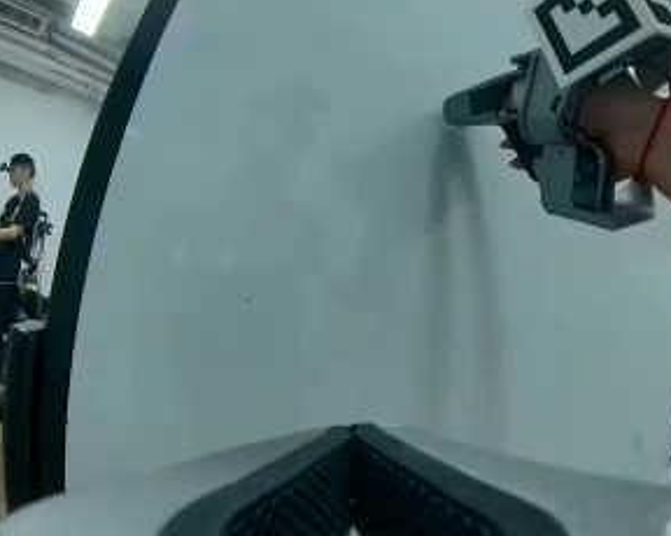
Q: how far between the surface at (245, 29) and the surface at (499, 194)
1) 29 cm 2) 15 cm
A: 1
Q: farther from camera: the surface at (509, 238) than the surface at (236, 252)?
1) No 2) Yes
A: 2
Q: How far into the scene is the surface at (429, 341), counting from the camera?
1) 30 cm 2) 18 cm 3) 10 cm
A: 1
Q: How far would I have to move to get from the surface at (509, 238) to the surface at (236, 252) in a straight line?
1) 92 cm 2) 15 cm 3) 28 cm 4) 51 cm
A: 3
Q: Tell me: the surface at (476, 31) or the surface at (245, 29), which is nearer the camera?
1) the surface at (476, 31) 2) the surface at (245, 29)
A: 2
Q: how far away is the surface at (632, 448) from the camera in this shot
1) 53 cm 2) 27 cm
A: 1
